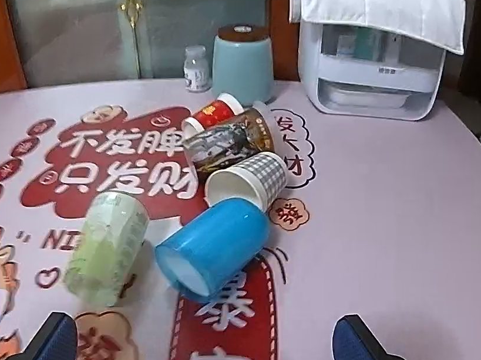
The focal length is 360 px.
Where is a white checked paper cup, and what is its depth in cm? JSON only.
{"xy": [248, 177], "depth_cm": 36.8}
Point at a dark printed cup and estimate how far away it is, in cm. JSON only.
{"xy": [230, 142], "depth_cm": 43.6}
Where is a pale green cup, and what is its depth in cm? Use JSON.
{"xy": [106, 247], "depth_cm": 32.6}
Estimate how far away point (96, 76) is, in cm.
80.5
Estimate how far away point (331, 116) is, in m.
0.60
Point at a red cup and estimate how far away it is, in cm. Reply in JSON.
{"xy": [212, 112], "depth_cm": 49.5}
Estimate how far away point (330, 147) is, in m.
0.53
